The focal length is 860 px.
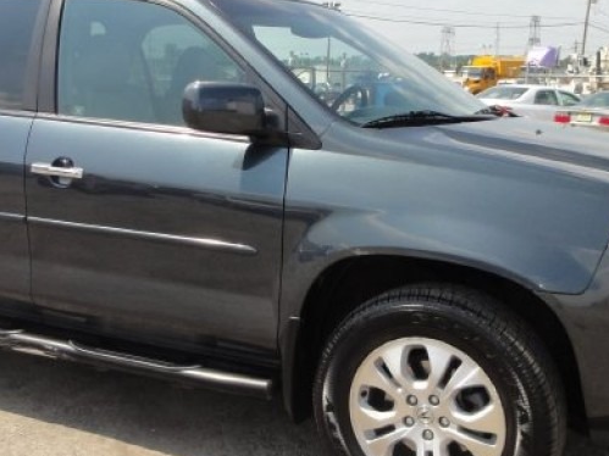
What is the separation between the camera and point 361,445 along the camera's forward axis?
2915 mm

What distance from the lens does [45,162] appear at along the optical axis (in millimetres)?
3344

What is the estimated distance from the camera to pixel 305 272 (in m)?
2.92

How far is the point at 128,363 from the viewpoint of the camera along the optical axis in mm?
3236

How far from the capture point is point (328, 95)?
10.3ft

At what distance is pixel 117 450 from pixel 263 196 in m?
1.24

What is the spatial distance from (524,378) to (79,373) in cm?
239

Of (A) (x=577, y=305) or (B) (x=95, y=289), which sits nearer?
(A) (x=577, y=305)

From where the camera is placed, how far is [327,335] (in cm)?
311

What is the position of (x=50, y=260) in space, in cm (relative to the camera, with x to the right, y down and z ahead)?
(-102, 13, 339)

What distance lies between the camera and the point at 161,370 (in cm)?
318

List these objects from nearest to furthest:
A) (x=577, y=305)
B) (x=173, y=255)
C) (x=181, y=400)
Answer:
1. (x=577, y=305)
2. (x=173, y=255)
3. (x=181, y=400)

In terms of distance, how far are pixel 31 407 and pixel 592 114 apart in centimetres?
1457

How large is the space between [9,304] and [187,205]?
1.07 meters

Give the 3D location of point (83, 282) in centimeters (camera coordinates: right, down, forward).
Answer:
(-87, 21, 335)

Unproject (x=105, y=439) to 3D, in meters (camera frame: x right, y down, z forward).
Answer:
(-0.82, 0.86, 3.50)

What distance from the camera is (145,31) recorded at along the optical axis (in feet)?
11.0

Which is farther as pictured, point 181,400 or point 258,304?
point 181,400

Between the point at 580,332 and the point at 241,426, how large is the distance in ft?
5.31

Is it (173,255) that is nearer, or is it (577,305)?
(577,305)

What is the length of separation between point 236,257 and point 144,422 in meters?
1.07

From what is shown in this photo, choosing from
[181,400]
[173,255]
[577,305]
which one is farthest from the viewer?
[181,400]

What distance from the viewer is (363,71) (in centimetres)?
350
